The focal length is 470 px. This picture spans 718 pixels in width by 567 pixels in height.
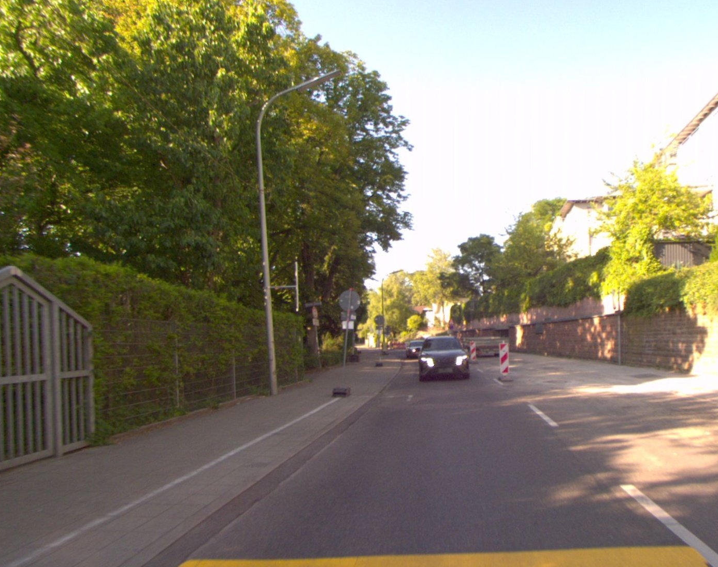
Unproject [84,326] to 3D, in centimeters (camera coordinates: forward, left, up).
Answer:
(740, 371, -67)

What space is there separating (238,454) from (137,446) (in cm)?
182

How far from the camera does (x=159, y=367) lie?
929 centimetres

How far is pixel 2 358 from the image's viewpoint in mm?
7436

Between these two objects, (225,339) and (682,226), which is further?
(682,226)

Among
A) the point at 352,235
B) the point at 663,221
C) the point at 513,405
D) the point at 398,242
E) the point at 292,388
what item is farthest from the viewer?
the point at 398,242

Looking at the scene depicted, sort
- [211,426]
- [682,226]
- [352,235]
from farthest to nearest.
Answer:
[352,235]
[682,226]
[211,426]

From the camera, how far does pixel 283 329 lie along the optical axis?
16.4m

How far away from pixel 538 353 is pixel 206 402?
26.8 m

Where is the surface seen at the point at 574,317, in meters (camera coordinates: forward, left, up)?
(27.06, -13.34, -2.01)

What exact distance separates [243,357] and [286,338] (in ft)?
11.7

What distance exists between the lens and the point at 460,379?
17309 mm

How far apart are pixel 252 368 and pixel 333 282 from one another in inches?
713

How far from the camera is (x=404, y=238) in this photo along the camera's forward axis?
28.4 meters

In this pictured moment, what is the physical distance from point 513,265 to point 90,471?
3813cm

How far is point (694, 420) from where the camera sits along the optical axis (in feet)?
24.1

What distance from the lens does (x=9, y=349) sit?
6.28 m

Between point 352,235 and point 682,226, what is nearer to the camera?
point 682,226

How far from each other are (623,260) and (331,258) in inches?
816

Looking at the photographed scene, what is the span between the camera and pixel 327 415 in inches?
410

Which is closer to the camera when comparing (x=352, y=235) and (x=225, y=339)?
(x=225, y=339)

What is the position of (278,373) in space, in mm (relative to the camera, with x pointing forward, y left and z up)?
(15392, 2374, -2881)

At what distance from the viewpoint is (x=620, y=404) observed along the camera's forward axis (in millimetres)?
9518
